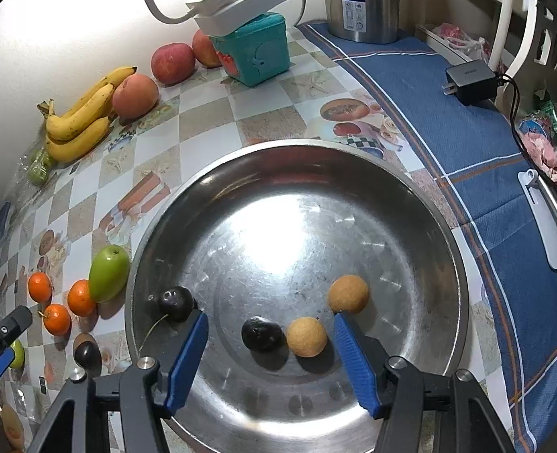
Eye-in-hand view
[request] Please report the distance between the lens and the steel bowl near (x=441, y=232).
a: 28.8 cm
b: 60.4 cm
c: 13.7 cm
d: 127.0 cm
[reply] c: 13.7 cm
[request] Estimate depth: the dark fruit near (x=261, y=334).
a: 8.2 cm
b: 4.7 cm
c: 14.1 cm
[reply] c: 14.1 cm
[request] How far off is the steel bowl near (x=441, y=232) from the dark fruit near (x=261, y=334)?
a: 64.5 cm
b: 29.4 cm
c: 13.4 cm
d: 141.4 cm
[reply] c: 13.4 cm
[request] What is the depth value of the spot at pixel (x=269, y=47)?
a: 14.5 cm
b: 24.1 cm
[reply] b: 24.1 cm
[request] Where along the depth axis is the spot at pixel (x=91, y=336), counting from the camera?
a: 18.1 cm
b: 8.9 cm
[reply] a: 18.1 cm
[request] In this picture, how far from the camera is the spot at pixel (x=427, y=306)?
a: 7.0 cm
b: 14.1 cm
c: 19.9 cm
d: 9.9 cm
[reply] b: 14.1 cm
